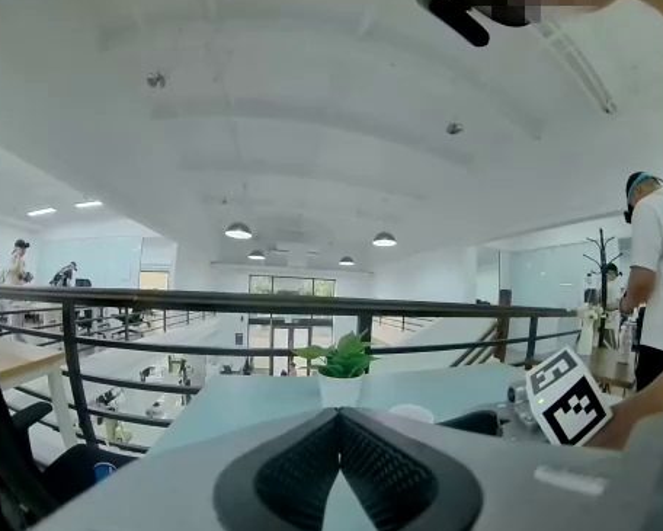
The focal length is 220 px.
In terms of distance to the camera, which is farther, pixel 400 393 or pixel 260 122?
pixel 260 122

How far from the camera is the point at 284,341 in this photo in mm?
7222

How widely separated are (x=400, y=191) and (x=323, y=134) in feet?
7.215

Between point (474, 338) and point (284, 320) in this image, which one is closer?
point (474, 338)

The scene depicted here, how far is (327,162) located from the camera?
4.086 metres

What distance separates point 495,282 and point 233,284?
7138 millimetres

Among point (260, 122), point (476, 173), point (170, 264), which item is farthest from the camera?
point (170, 264)

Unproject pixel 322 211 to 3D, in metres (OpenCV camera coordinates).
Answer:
(-0.238, -1.380, 5.627)

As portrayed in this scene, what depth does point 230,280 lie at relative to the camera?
643.7 centimetres

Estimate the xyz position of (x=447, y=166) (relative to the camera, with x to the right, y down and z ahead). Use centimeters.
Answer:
(213.5, -191.5, 378.6)

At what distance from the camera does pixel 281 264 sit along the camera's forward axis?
21.534 ft

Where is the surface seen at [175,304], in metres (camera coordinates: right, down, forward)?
(-0.610, 0.134, 0.741)

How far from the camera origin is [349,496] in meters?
0.196

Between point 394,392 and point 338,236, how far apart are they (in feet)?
19.081

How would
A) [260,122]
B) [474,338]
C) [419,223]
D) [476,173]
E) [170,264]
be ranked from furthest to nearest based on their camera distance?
[419,223] > [170,264] > [476,173] > [260,122] > [474,338]

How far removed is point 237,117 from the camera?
2.947 metres

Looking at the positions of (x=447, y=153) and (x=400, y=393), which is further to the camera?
(x=447, y=153)

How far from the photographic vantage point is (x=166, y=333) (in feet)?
12.447

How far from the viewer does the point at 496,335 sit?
2772mm

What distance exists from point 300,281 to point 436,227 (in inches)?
158.43

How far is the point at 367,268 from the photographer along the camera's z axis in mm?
6839

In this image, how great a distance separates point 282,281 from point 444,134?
5.346 meters

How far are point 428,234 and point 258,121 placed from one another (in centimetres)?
422.1
